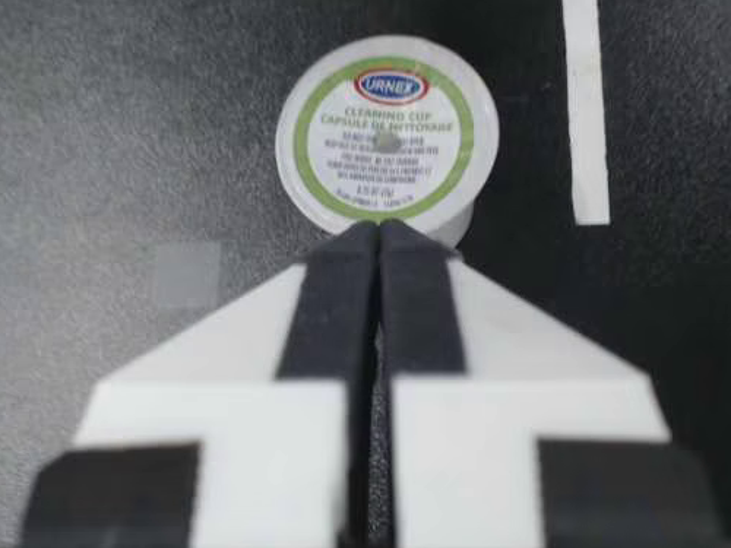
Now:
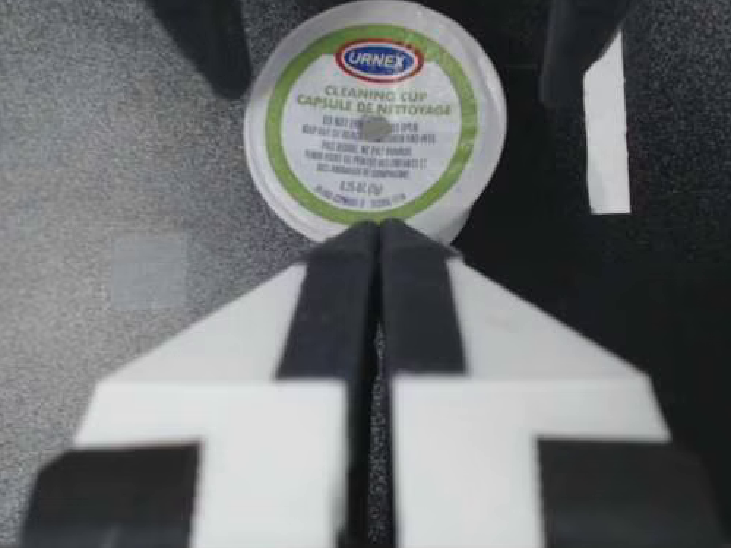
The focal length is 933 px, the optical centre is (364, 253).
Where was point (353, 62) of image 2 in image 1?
[368, 87]
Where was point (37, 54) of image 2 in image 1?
[90, 89]
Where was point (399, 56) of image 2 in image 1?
[408, 82]
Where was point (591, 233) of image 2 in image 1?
[575, 241]
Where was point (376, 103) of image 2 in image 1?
[388, 121]
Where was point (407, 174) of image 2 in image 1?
[414, 180]
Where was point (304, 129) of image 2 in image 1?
[327, 143]
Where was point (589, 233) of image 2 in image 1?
[574, 241]
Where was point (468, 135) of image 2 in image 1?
[466, 147]
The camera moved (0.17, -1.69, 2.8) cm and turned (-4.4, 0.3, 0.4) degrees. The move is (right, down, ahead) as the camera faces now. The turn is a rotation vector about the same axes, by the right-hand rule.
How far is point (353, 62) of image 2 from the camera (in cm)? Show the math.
Same point in image 1: (368, 87)
Lens distortion: small
With the camera's turn undone = (368, 87) rotated by (4.4, -0.3, -0.4) degrees = (362, 12)
Disparity in y = 12 - 62 = -50 px
Pixels from centre = 12 - 253 = -241 px
Depth = (focal length × move down - pixels from centre × move ahead) / disparity = (933 × (-1.69) - (-241) × 2.8) / (-50) = (-1576.77 - (-674.8)) / (-50) = -901.97 / (-50) = 18.0 cm
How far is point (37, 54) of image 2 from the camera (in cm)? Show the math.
Same point in image 1: (90, 89)
Lens distortion: small
With the camera's turn undone = (90, 89) rotated by (4.4, -0.3, -0.4) degrees = (79, 16)
Disparity in x = 79 - 37 = 42 px
Pixels from centre = 79 - 364 = -285 px
Depth = (focal length × move right - pixels from centre × move ahead) / disparity = (933 × 0.17 - (-285) × 2.8) / 42 = (158.61 - (-798)) / 42 = 956.61 / 42 = 22.8 cm
